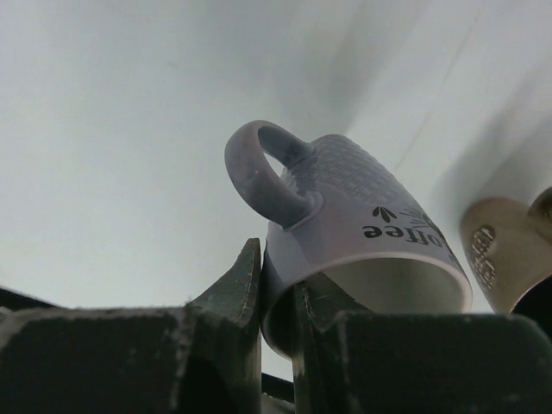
Q1. Depth of point (x=25, y=30) from the viewer?
A1. Approx. 19 cm

Q2. From this vantage point, how far off is the beige cup at (x=504, y=250)?
A2. Approx. 19 cm

Q3. what is distance of the handle at (x=260, y=172) to the camera
A3. Approx. 10 cm

Q4. Where along the depth axis is point (x=267, y=267), counting from the camera?
A4. Approx. 11 cm

Q5. distance the beige cup at (x=504, y=250) and the handle at (x=260, y=172)
A5. Approx. 16 cm

Q6. Where along the depth axis is point (x=239, y=121), counting from the camera?
A6. Approx. 21 cm

